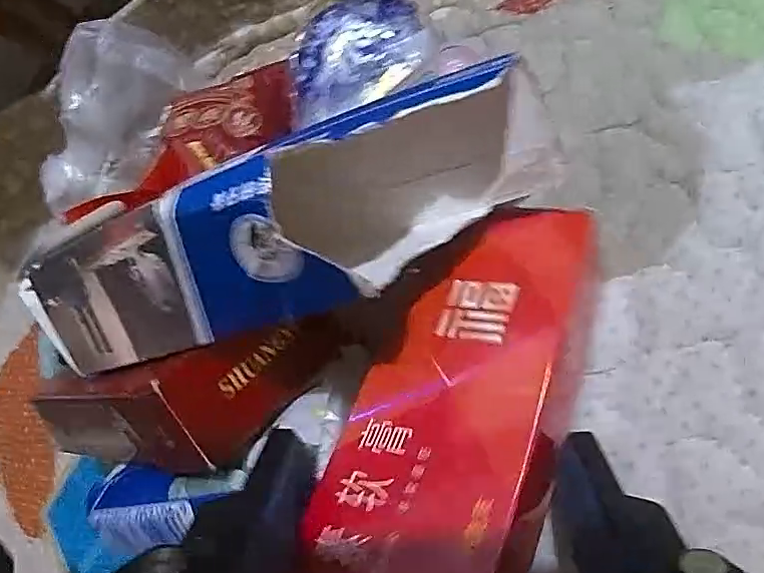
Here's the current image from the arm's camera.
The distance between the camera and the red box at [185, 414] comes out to 5in.
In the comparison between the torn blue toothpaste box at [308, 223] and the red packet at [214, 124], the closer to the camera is the torn blue toothpaste box.
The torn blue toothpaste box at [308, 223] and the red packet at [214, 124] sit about 5in from each other.
